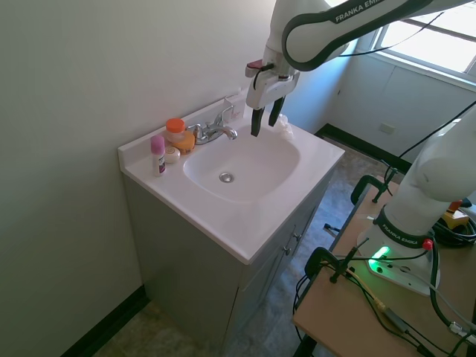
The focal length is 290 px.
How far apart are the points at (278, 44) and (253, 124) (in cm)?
20.8
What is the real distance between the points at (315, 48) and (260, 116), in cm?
24.4
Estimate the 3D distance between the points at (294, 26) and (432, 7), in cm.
22.1
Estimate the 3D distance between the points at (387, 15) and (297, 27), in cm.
14.9
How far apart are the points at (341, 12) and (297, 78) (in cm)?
29.7
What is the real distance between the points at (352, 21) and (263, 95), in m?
0.25
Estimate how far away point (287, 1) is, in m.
0.60
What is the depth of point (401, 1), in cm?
46.0
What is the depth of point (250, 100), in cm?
69.5
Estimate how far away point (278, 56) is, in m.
0.67
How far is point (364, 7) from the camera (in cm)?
48.1
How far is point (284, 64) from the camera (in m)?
0.67
